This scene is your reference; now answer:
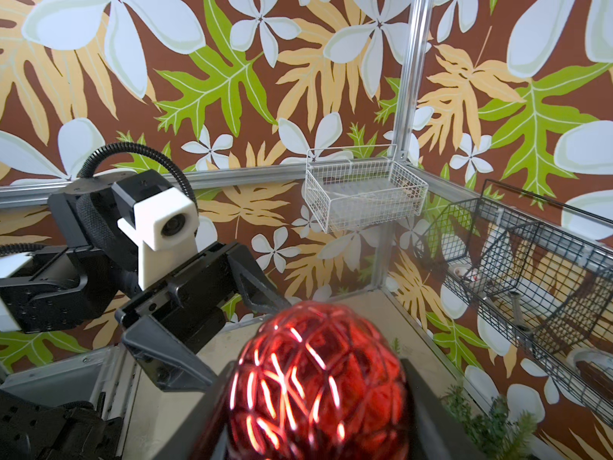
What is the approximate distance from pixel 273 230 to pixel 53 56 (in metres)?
0.498

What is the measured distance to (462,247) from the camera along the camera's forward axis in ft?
1.897

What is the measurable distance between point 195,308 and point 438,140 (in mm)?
613

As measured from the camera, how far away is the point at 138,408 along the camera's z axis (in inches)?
22.17

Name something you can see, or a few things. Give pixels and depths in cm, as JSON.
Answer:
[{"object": "faceted red ornament", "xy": [319, 381], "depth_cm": 6.4}]

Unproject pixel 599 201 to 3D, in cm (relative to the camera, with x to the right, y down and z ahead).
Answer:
(41.5, -3.7, 34.9)

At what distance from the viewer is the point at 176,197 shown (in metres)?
0.178

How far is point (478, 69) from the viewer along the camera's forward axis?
1.593 ft

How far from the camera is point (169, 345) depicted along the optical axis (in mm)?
180

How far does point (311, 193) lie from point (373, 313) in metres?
0.412

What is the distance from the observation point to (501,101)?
1.489 feet

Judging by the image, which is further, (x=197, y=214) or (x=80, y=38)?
(x=80, y=38)

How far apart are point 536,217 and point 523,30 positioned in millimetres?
287

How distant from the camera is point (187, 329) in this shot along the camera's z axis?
0.746 ft

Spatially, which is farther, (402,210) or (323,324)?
(402,210)

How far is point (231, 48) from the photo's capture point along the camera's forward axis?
1.638 ft

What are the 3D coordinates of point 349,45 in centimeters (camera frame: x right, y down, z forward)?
(9.8, -38.4, 57.1)

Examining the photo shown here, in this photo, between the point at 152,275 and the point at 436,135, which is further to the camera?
the point at 436,135
